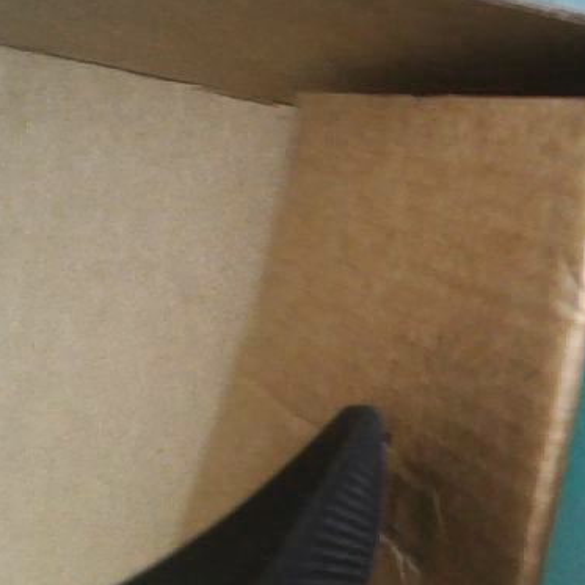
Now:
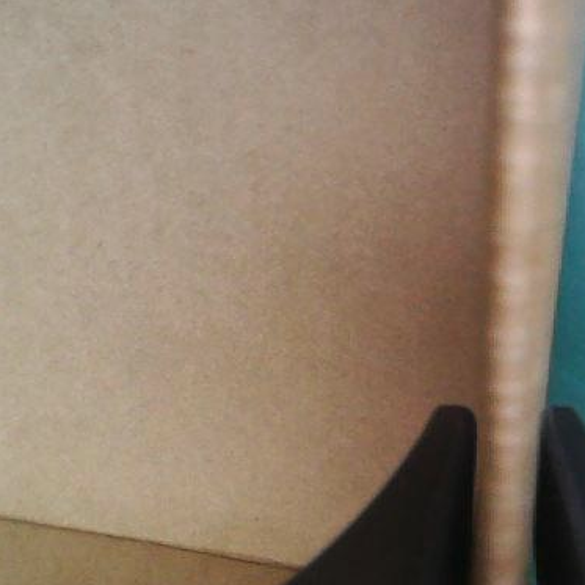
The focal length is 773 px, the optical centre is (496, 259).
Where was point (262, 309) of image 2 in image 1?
hidden
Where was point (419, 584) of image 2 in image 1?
on the gripper
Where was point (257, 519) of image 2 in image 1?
out of view
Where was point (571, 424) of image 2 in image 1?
on the gripper
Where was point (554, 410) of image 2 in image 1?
on the gripper
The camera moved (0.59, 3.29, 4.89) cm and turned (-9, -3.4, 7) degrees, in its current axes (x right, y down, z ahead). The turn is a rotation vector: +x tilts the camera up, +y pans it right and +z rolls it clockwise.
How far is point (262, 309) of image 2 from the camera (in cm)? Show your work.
Same point in image 1: hidden, so can't triangulate
Depth by eye ≈ 17.3 cm
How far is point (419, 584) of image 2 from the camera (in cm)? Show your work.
Same point in image 1: it moves with the camera, so can't triangulate
Depth by eye ≈ 7.3 cm
